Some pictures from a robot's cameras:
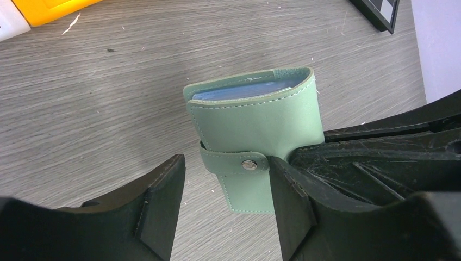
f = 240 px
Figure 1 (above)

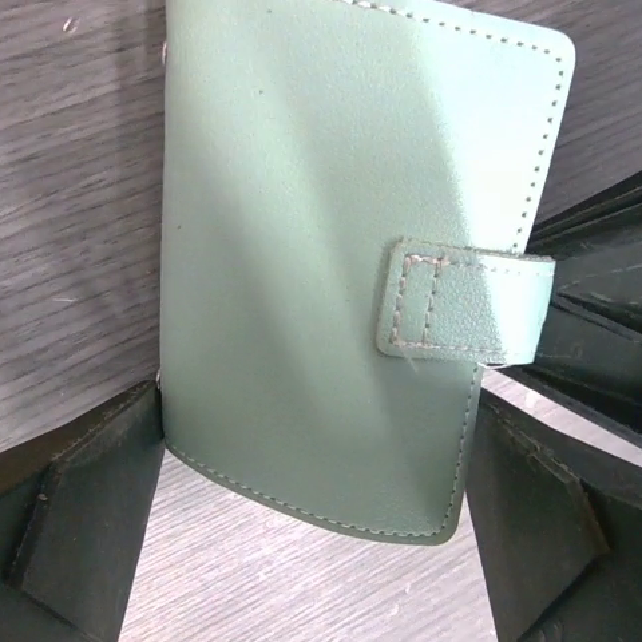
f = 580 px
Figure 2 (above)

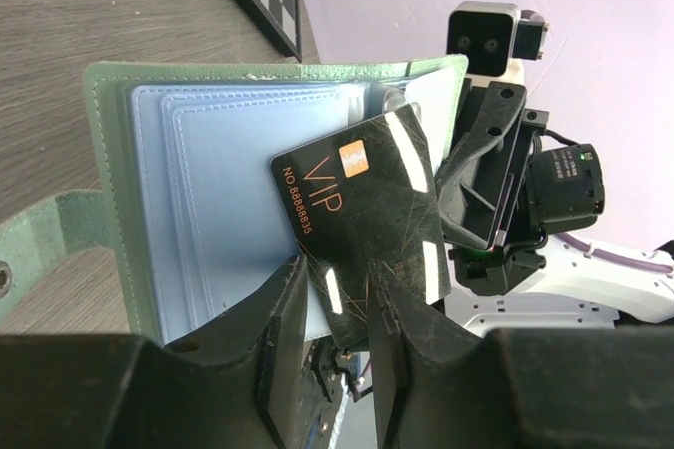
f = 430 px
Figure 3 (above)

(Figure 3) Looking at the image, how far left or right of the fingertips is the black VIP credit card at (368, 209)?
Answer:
Centering the tool tip on the black VIP credit card at (368, 209) calls for a sideways translation of 1.2 cm right.
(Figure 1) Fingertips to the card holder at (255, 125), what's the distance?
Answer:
The distance separating the card holder at (255, 125) from the fingertips is 3.5 cm.
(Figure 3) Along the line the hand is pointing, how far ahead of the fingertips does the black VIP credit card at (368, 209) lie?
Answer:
The remaining forward travel before the fingers are even with the black VIP credit card at (368, 209) is 1.1 cm.
